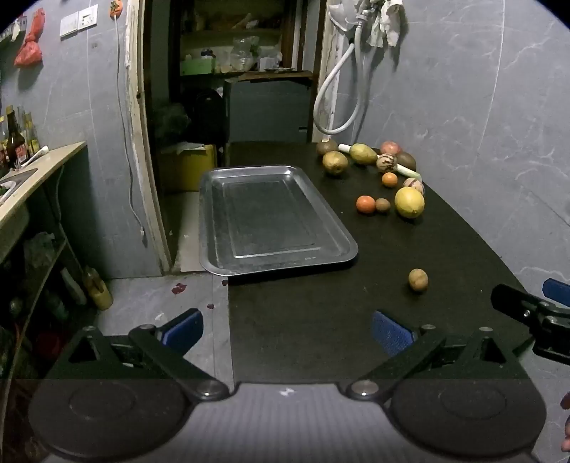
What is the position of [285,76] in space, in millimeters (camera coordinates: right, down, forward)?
(-15, -850, 1129)

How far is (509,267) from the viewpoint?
36.8 centimetres

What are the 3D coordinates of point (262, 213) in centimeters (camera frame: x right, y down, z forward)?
(-4.1, -5.3, 42.0)

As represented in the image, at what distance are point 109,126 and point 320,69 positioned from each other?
0.84m

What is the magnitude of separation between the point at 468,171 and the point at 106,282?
1.59 m

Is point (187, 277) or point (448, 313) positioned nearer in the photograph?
point (448, 313)

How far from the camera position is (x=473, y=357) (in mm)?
65

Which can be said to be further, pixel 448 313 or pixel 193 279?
pixel 193 279

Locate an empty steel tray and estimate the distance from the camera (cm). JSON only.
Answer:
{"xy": [221, 199], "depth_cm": 44.3}

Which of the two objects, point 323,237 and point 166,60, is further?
point 166,60

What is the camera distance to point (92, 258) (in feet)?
3.55

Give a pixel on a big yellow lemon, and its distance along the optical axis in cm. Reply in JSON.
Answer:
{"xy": [409, 202], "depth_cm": 41.7}

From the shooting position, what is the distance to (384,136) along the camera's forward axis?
30.11 inches

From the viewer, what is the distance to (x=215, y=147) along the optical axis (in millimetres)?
1743

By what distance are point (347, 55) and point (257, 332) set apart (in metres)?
0.90

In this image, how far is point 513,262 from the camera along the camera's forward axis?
1.170 feet

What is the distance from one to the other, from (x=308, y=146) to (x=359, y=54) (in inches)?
14.92

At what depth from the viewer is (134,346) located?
0.08 metres

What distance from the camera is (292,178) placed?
1.724 feet
